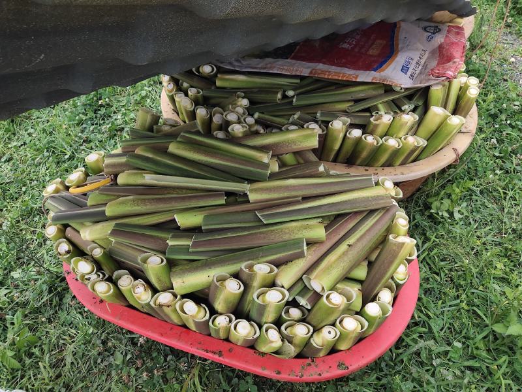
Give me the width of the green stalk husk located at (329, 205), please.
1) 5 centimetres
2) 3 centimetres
2
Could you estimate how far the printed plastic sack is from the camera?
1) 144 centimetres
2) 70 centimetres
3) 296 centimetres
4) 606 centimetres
1
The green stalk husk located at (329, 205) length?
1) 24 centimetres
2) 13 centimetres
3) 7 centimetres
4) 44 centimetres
1
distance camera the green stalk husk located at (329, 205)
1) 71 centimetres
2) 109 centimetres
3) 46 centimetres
2
